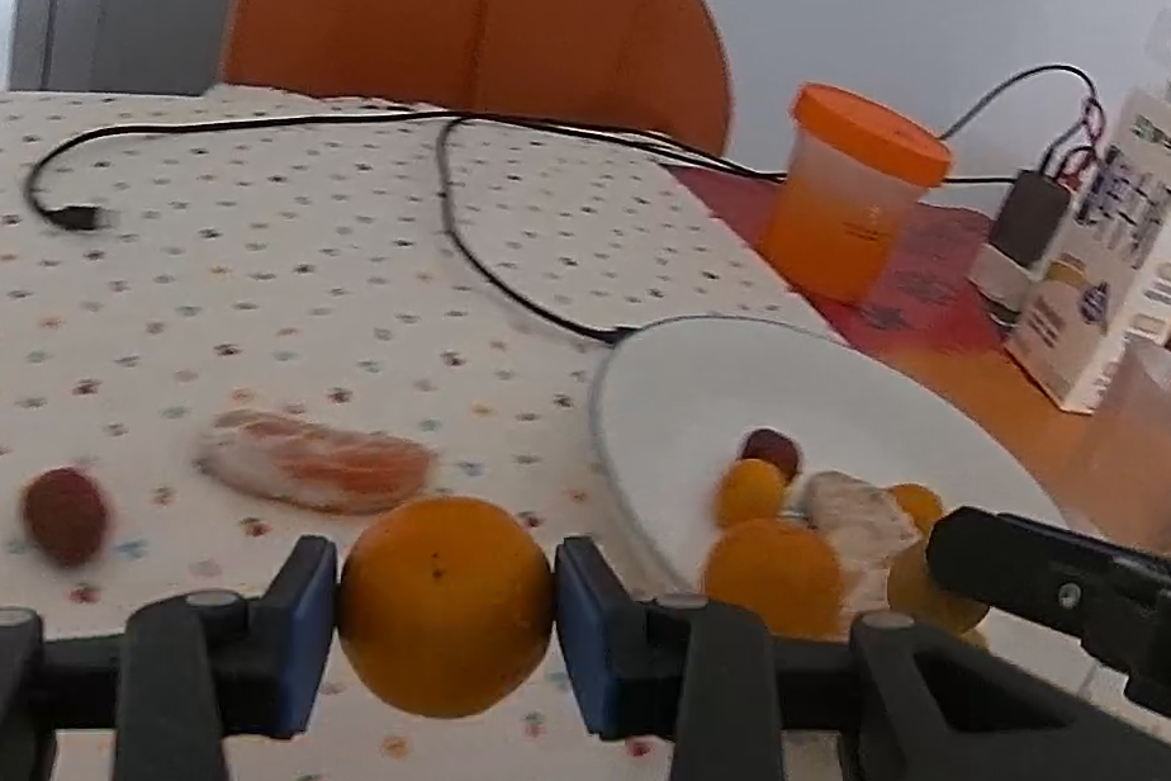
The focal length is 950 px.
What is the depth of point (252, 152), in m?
0.486
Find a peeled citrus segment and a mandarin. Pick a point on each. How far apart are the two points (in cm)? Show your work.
Peeled citrus segment: at (325, 459), depth ≈ 27.4 cm
Mandarin: at (447, 605), depth ≈ 13.1 cm
Difference in the image plane ≈ 3.7 cm
Depth difference = 27.4 − 13.1 = 14.3 cm
Total distance = √(difference in the image plane² + depth difference²) = √(3.7² + 14.3²) = 14.8 cm
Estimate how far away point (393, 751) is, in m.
0.217
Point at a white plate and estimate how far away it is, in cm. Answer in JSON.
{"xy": [781, 377], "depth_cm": 37.5}
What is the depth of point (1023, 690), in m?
0.075
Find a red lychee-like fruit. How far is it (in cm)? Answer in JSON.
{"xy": [67, 516], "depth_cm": 22.8}
